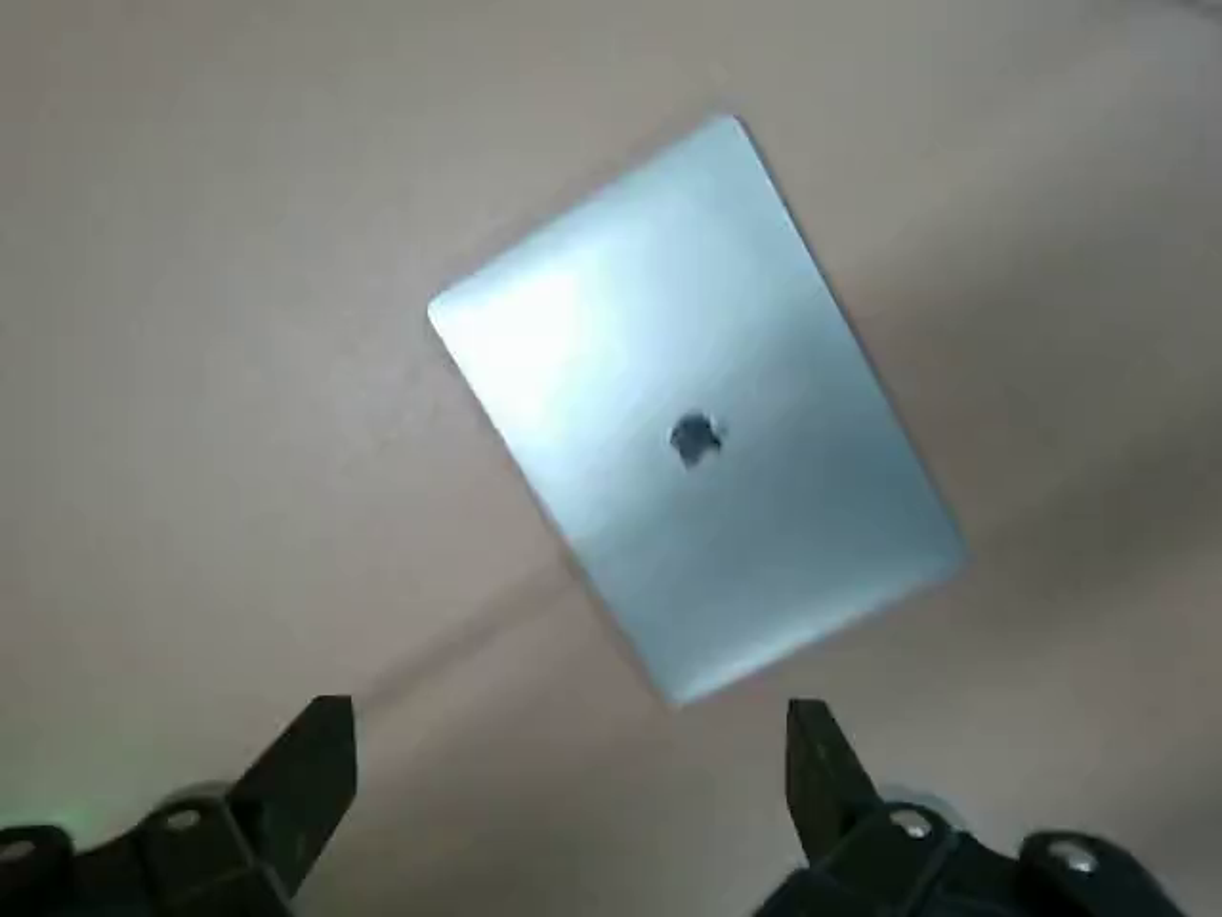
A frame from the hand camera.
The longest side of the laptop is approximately 0.32m.
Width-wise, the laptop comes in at 0.22m.
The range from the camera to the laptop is 0.46m.
